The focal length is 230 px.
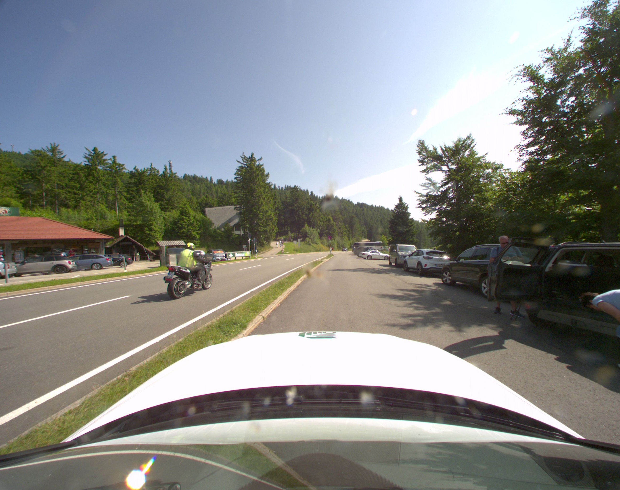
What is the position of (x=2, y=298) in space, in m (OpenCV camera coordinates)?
(-9.34, 1.64, 6.96)

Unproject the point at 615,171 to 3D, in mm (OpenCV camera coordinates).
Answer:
(9461, -2229, 7293)

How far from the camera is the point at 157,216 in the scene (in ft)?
127

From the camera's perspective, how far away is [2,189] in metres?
49.0

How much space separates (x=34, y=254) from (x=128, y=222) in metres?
14.0

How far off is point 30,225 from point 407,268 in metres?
40.8

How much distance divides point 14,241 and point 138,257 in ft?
36.1

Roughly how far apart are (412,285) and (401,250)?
39.9 feet

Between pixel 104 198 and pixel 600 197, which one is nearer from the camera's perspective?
pixel 600 197

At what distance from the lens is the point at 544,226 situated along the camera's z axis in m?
8.58

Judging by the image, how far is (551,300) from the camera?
393 cm

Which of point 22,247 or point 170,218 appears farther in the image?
point 170,218

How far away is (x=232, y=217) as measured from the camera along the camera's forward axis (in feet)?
242

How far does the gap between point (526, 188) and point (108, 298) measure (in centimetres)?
1555

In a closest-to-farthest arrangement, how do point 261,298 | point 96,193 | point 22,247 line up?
point 261,298
point 22,247
point 96,193

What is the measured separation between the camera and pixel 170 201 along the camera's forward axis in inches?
2816

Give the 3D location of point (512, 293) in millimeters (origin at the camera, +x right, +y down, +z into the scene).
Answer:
(3334, 833, 3896)

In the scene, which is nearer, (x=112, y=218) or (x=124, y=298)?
(x=124, y=298)

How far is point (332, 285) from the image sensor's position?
8.98 metres

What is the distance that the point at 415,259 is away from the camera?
46.1 feet

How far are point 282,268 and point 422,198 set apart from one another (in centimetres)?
1240

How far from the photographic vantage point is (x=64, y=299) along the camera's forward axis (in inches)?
265

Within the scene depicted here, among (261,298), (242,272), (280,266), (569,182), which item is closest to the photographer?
(261,298)
